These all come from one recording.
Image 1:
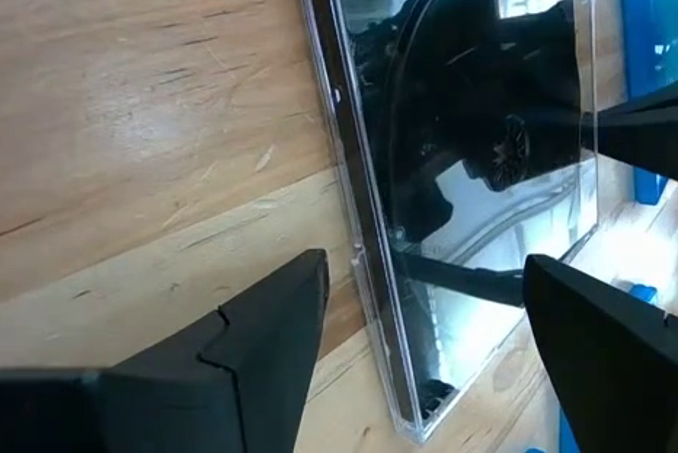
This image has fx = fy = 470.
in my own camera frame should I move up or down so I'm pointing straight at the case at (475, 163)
up
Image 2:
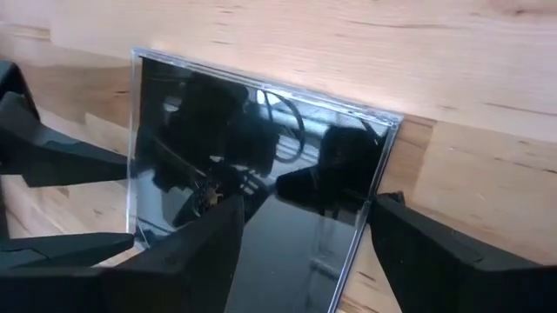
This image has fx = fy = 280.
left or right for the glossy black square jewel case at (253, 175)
left
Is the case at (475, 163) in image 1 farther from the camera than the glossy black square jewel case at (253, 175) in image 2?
Yep.
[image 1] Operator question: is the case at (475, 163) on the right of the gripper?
Yep.
